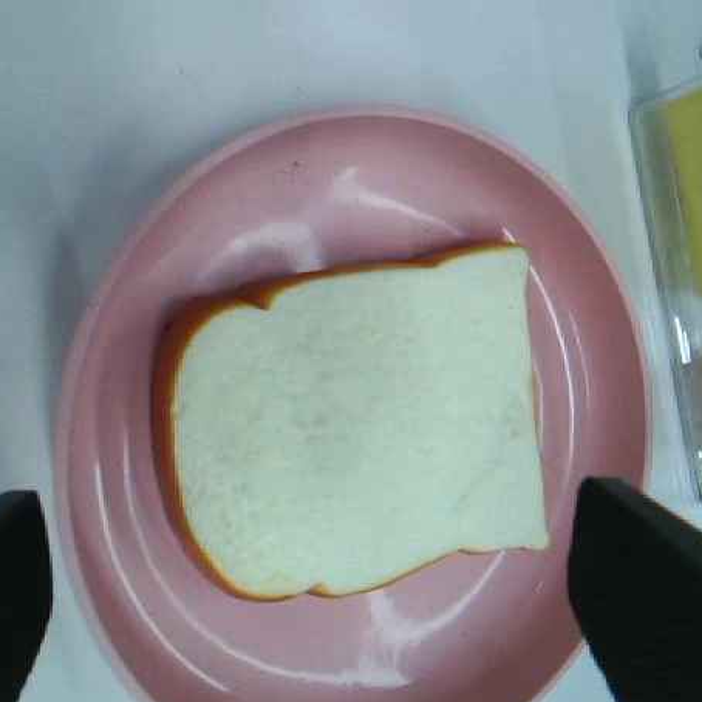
The physical width of the white bread slice comes out to 12.7 centimetres.
The depth of the plate is 27.4 centimetres.
Taking depth into account, the plate at (438, 656) and the white bread slice at (345, 416) are 10.5 centimetres apart.
